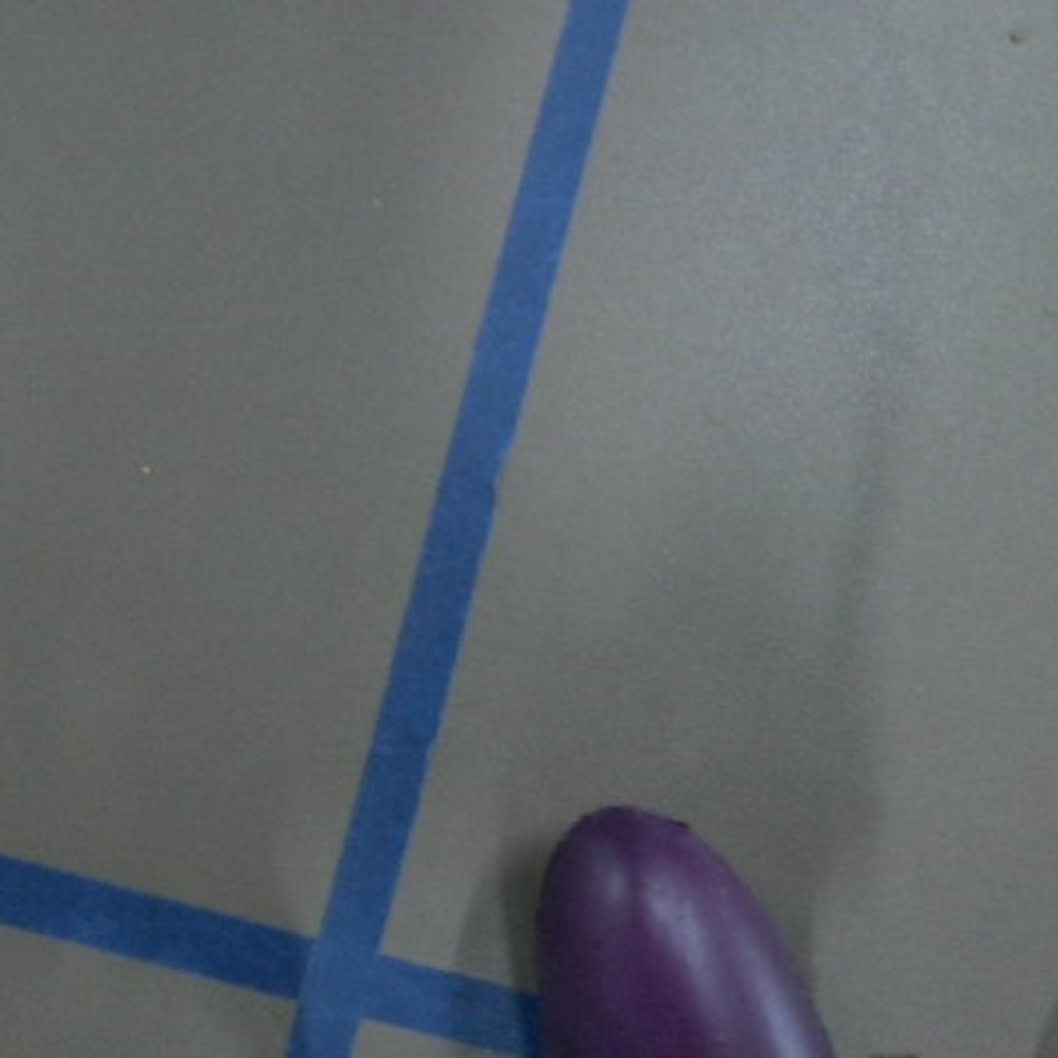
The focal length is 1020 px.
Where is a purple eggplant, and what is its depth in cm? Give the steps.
Position in the image: (662, 959)
Endpoints: (538, 932), (776, 932)
Apparent span = 776 - 538 = 238 px
Real span ≈ 3.4 cm
Depth = focal length × real span / apparent span = 1020 × 3.4 / 238 = 14.6 cm
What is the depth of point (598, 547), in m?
0.170
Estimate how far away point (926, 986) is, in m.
0.169
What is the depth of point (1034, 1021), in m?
0.170
